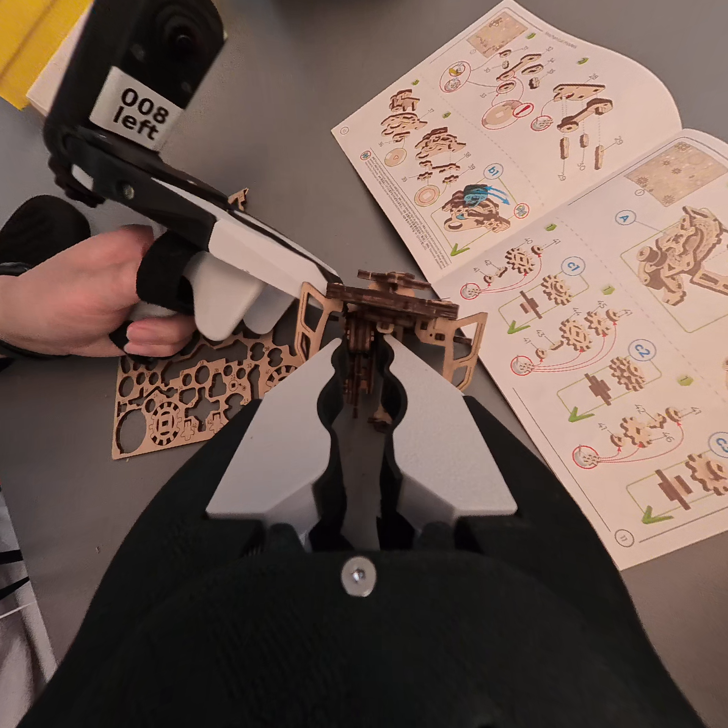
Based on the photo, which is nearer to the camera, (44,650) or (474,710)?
(474,710)

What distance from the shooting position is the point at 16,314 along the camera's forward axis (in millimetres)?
185

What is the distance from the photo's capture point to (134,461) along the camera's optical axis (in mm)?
218

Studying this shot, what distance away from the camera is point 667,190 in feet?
0.47

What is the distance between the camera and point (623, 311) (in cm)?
14.1

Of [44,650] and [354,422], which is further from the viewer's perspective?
[44,650]

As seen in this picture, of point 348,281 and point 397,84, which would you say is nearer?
point 348,281

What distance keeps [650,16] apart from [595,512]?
10.39 inches

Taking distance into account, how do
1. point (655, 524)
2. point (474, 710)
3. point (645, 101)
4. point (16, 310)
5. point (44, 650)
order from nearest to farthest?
1. point (474, 710)
2. point (655, 524)
3. point (645, 101)
4. point (16, 310)
5. point (44, 650)

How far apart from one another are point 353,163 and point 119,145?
133 millimetres

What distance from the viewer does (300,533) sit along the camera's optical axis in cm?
7.3

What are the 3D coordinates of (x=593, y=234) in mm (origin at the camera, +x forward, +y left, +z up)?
(151, -113, 64)

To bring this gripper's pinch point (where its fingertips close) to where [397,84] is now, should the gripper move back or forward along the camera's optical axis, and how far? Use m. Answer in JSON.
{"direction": "forward", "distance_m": 0.062}

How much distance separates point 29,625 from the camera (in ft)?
0.71

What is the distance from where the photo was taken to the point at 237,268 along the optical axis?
0.476 feet

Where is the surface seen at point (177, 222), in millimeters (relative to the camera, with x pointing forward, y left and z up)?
(129, 79, 60)

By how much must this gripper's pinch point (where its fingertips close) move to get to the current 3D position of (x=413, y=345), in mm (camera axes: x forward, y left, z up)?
(15, -29, -3)

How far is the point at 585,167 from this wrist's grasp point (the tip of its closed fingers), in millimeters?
146

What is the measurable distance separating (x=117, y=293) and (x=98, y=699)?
18.3cm

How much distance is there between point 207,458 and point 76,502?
9.61 inches

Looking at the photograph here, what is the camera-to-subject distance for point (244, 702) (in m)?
0.04

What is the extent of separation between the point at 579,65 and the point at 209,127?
28.3 cm

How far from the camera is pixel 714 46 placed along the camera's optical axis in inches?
6.09

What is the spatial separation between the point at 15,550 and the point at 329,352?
0.32 m

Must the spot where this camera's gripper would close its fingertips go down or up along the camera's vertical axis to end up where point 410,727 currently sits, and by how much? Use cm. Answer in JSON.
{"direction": "down", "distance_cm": 5.7}

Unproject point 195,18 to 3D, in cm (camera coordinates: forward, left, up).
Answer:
(14.6, 8.1, 16.5)

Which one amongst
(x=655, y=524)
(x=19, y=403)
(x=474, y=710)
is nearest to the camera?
(x=474, y=710)
